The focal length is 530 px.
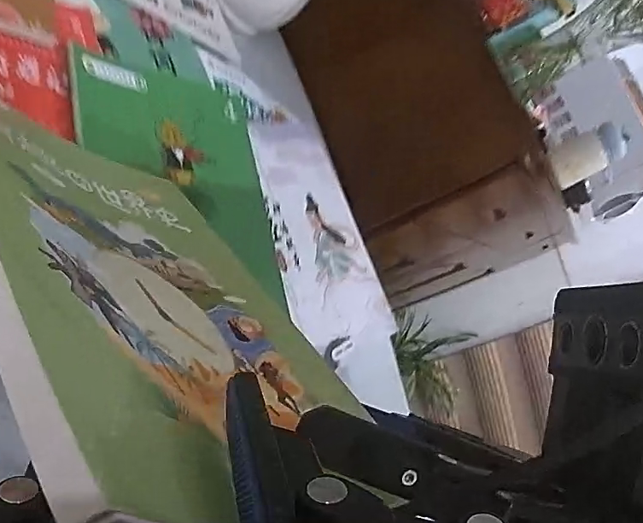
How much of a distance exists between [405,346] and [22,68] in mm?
1630

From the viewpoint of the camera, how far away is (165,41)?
0.397 m

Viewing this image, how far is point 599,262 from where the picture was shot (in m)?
1.532

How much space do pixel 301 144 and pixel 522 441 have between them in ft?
4.944

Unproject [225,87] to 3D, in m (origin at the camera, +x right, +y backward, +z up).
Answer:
(-0.081, -0.446, 0.155)

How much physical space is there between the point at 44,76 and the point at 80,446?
26.9cm

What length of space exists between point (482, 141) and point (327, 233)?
8.15 inches

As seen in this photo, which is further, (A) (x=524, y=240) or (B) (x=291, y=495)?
(A) (x=524, y=240)

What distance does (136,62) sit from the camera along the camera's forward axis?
0.352 meters

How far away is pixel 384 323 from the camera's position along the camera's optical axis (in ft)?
1.640

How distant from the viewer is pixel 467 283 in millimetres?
1704

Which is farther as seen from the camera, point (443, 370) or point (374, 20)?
point (443, 370)

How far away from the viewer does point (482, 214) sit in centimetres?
67.4

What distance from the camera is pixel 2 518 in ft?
0.198

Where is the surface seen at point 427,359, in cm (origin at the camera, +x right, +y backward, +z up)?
(37.2, -175.8, -32.7)

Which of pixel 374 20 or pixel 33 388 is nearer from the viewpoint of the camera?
pixel 33 388

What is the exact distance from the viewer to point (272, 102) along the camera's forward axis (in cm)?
51.7

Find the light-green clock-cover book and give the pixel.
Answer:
(111,333)
